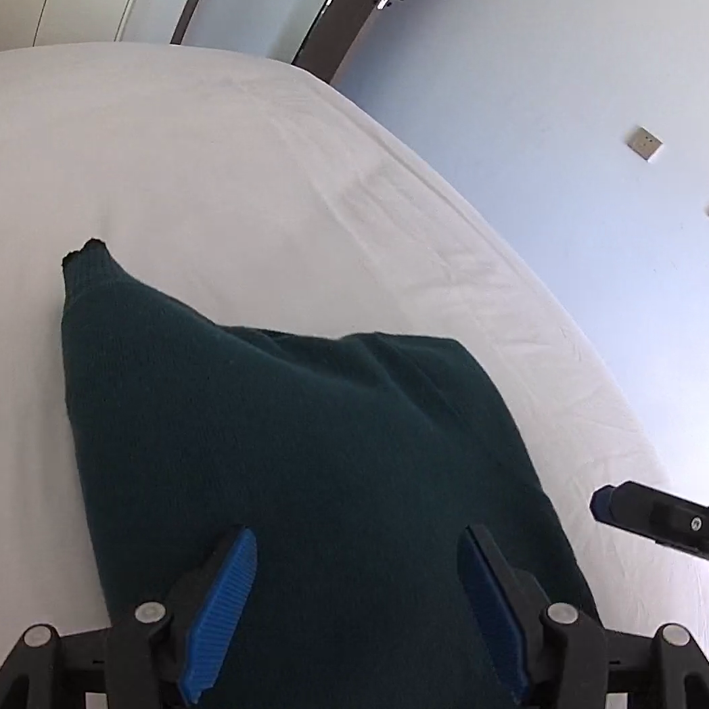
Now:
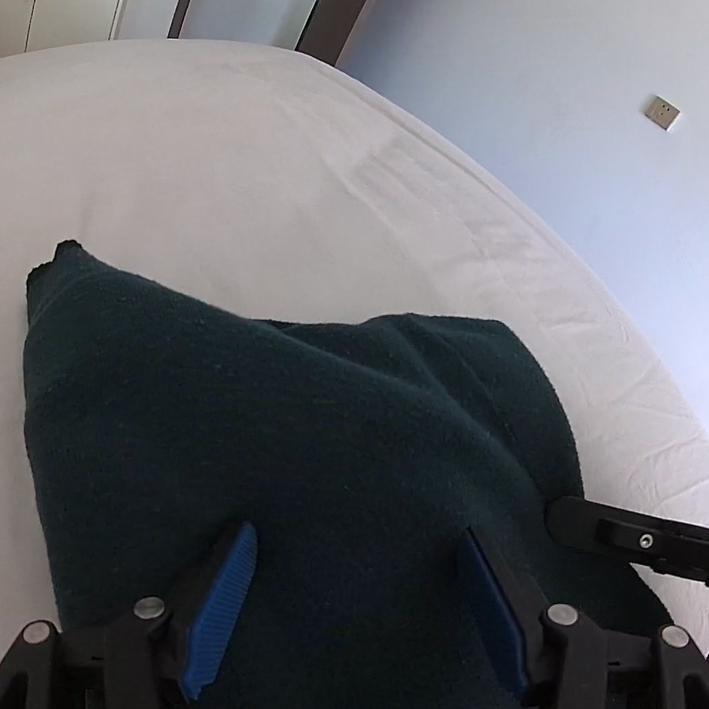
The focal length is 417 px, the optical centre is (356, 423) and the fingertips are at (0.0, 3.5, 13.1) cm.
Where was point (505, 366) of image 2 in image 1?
[458, 378]
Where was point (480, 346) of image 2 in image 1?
[436, 361]
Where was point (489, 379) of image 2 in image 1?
[444, 388]
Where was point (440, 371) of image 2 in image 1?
[401, 381]
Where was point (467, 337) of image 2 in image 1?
[426, 353]
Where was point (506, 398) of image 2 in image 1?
[458, 404]
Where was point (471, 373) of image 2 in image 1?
[429, 383]
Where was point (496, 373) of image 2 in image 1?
[450, 384]
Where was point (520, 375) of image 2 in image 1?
[472, 386]
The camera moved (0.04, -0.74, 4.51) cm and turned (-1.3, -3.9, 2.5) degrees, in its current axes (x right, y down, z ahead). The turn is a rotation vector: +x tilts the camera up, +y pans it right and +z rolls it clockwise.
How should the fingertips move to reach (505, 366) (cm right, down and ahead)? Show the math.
Match in image 1: (458, 378)
Lens distortion: too large to triangulate
Depth by eye ~ 16.3 cm
Right of the camera ~ 6.1 cm
Down from the camera ~ -2.4 cm
From the fingertips = (right, down, depth) - fingertips = (6.1, -2.4, 16.3) - (0.0, 3.5, 13.1) = (6.1, -5.9, 3.2) cm
Between the fingers? no
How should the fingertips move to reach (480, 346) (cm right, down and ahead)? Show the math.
Match in image 1: (436, 361)
Lens distortion: too large to triangulate
Depth by eye ~ 16.3 cm
Right of the camera ~ 5.1 cm
Down from the camera ~ -3.1 cm
From the fingertips = (right, down, depth) - fingertips = (5.1, -3.1, 16.3) - (0.0, 3.5, 13.1) = (5.1, -6.6, 3.2) cm
Between the fingers? no
